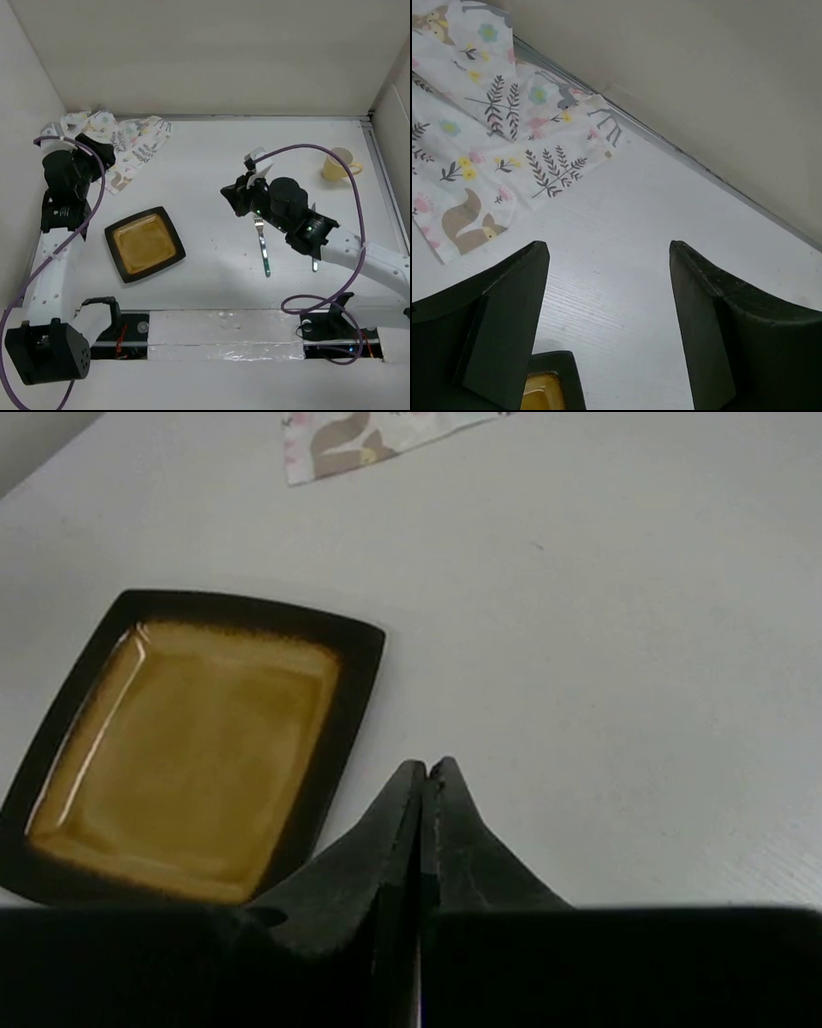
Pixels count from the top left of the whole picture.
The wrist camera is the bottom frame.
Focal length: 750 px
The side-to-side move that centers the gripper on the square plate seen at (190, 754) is 14.9 centimeters to the left.
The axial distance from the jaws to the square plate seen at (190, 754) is 16.7 centimeters.
